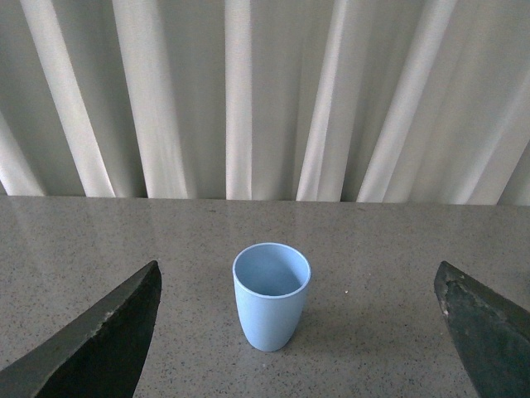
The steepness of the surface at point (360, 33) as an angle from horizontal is 85 degrees.
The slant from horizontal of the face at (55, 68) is 86 degrees.
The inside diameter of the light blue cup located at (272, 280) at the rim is 8 cm.
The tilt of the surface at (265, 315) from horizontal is 83 degrees.
